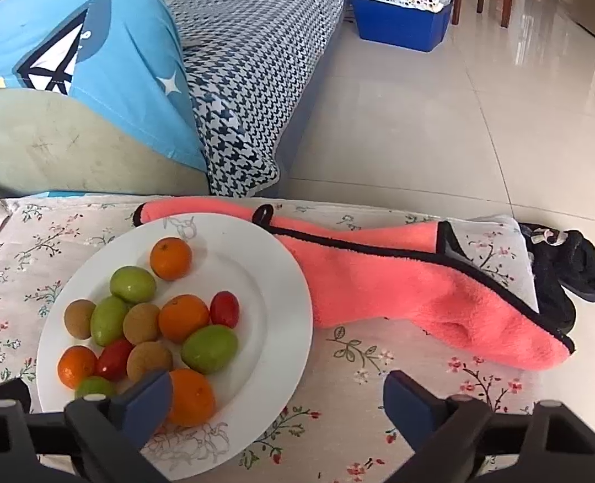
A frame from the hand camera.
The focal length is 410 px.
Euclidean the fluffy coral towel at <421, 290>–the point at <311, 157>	80 centimeters
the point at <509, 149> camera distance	102 centimeters
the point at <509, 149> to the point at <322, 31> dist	62 centimeters
